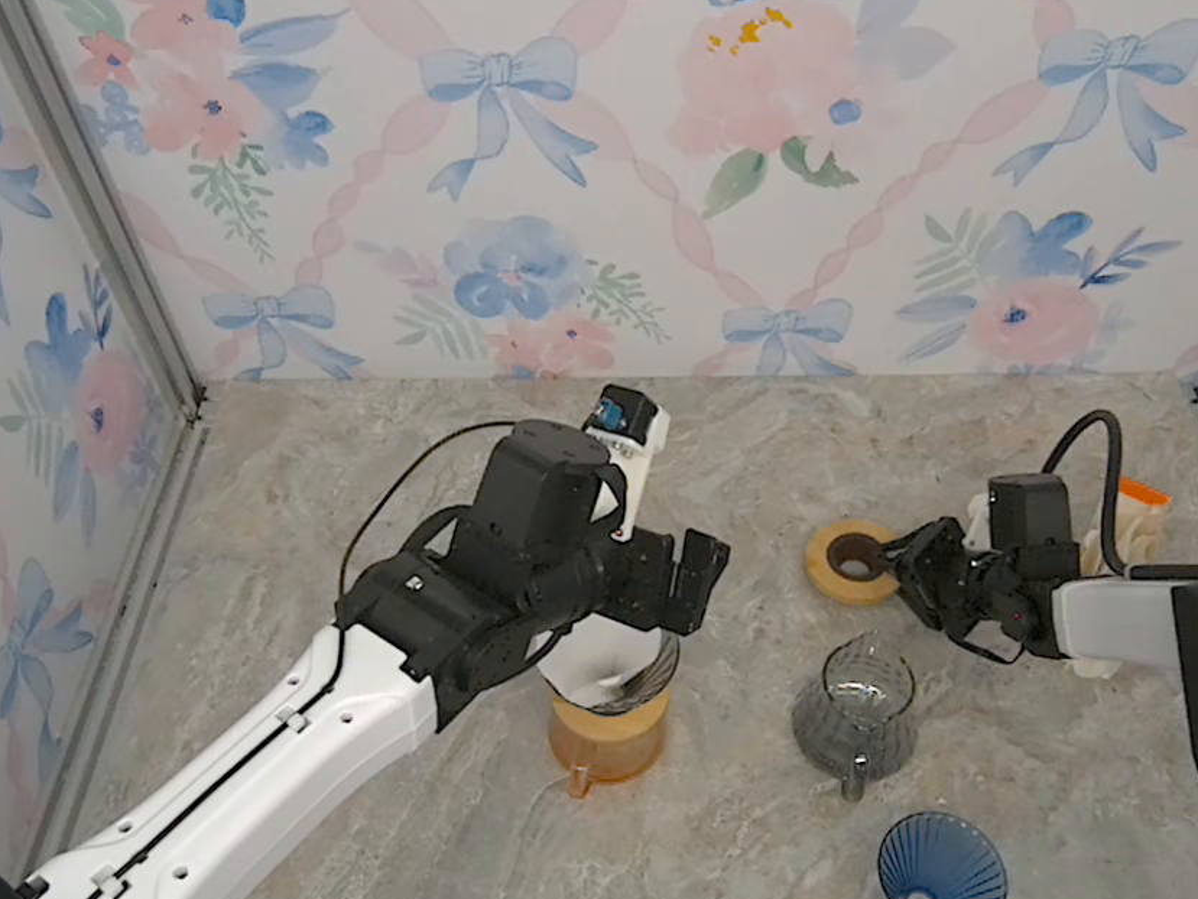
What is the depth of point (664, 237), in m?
1.116
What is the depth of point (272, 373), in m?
1.245
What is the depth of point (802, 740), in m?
0.941
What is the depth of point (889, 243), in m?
1.118
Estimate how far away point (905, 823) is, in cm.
83.6
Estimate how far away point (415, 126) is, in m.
1.015
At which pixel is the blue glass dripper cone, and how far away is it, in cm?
(942, 878), 84.7 cm
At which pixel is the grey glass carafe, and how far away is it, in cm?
(857, 724), 88.1 cm
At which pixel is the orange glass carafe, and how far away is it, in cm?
(590, 747), 87.9 cm
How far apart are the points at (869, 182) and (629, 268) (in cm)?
26.0
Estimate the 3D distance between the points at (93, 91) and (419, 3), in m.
0.315
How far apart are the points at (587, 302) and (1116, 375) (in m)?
0.619
